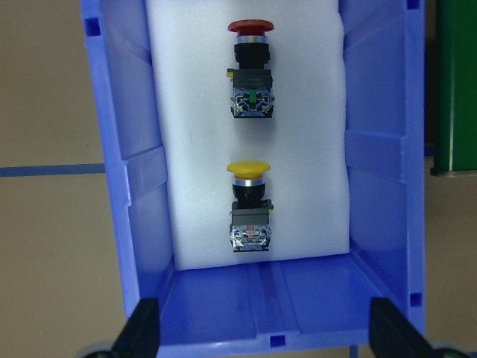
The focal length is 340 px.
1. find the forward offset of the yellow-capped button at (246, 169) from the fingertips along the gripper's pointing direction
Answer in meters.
Something like 0.136 m.
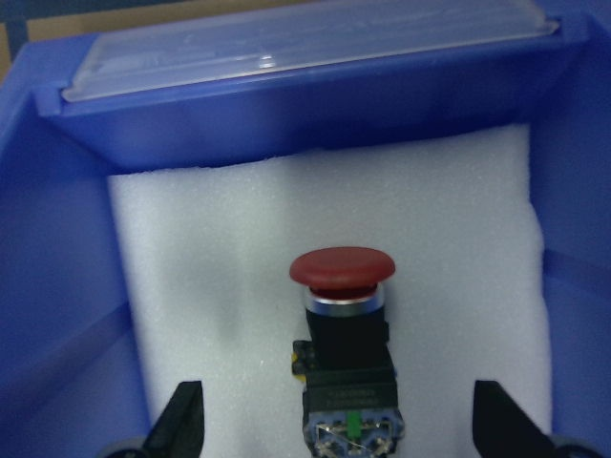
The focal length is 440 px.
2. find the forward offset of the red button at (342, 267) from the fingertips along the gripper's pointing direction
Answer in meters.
Something like 0.011 m.
